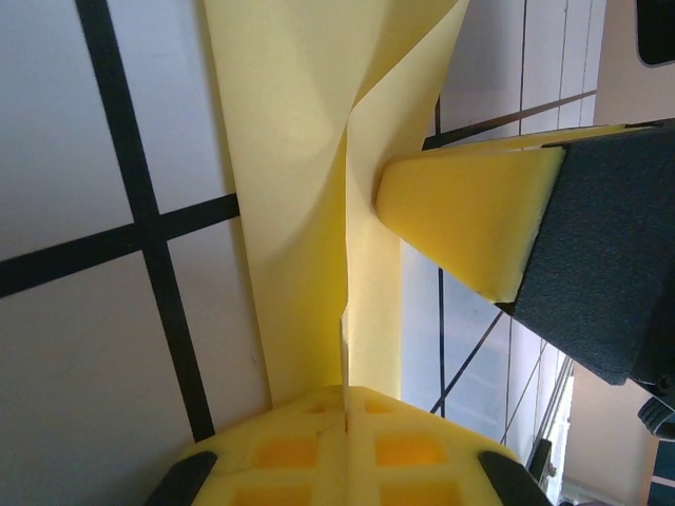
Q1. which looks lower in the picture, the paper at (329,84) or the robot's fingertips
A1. In the picture, the robot's fingertips appear lower than the paper at (329,84).

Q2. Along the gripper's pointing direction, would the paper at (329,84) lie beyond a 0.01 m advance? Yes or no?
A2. yes

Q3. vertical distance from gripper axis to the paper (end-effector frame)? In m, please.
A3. 0.066 m up in the wrist view.

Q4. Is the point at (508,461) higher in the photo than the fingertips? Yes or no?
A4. No.

